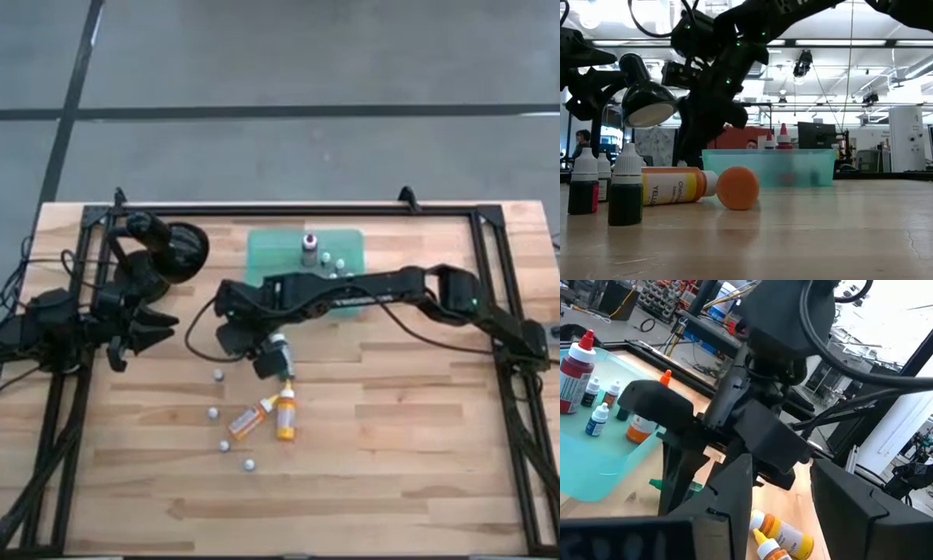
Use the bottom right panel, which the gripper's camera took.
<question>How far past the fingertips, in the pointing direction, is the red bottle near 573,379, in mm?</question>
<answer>244 millimetres</answer>
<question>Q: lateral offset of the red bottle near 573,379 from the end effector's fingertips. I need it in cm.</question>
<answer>Left 27 centimetres</answer>
